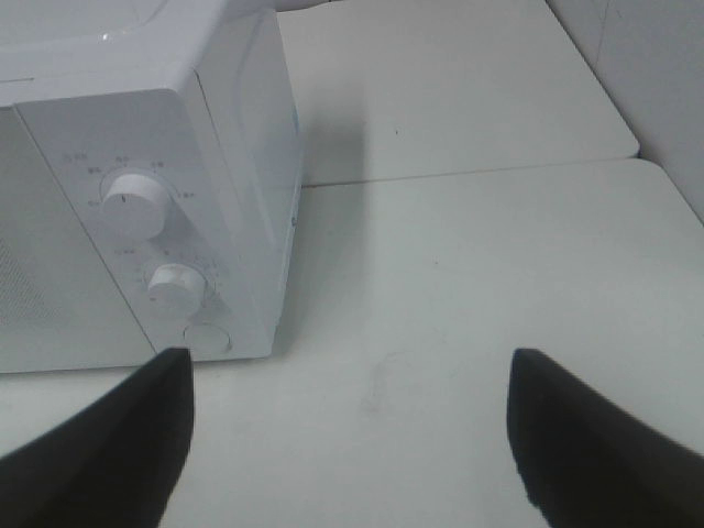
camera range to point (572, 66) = 75.9 cm.
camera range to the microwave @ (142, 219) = 33.0 cm.
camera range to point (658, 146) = 59.6 cm.
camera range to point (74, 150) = 31.7 cm.
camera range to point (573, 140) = 63.6 cm.
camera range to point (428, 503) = 35.8 cm.
